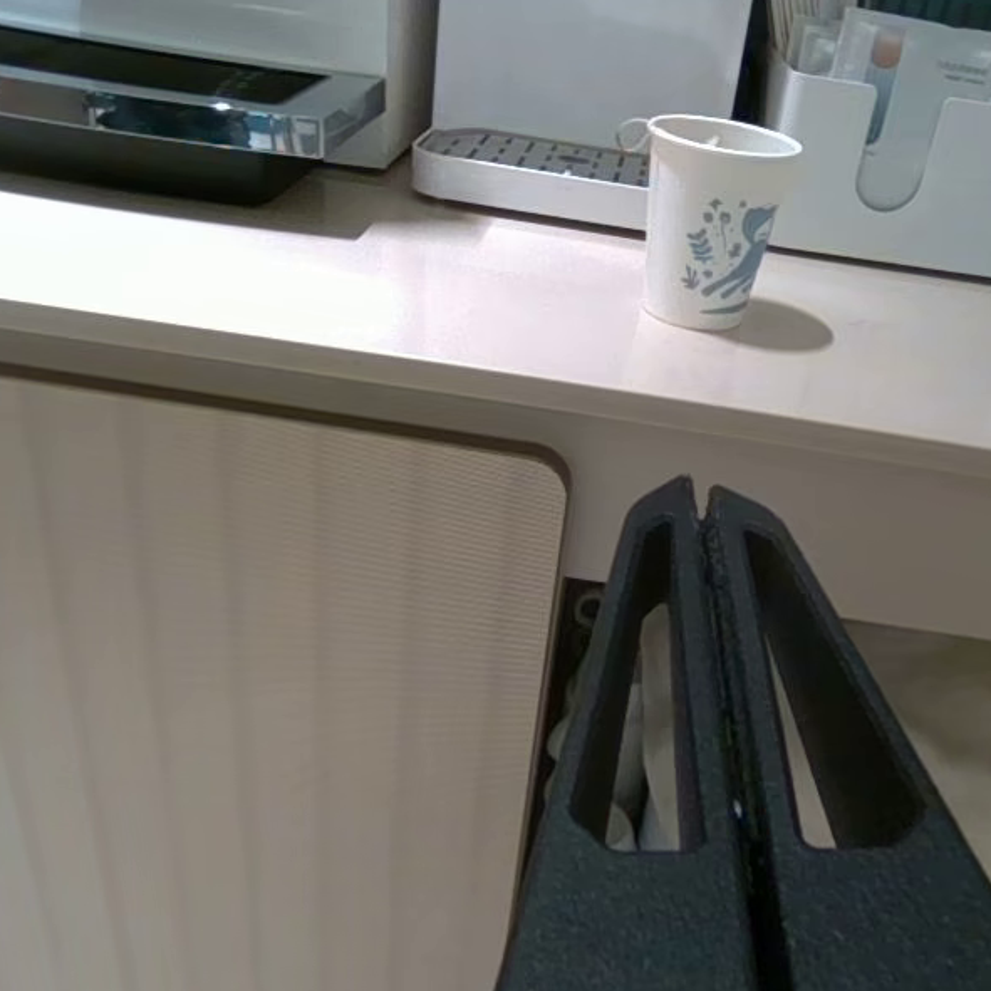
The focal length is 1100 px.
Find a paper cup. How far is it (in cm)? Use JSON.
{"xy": [720, 161], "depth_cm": 49.4}
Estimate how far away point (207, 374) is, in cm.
48.4
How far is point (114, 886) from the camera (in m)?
0.664
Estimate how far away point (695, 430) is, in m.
0.484
